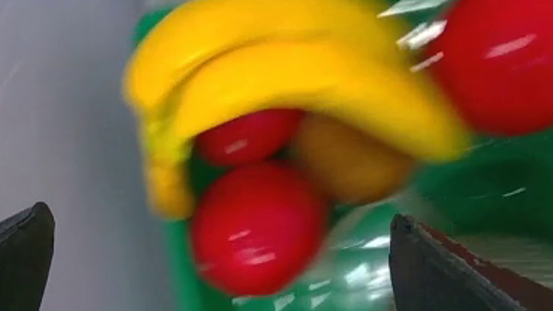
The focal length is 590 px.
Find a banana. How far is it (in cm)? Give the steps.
Pixel: (272, 8)
Edge pixels: (130, 62), (386, 8)
Apparent span = √((386 − 130)² + (62 − 8)²) = 262 px
Actual span ≈ 11.9 cm
Depth = focal length × actual span ÷ apparent span = 590 × 11.9 ÷ 262 = 26.8 cm
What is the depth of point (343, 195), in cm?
31.6
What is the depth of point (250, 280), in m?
0.310
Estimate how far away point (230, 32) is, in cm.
24.3
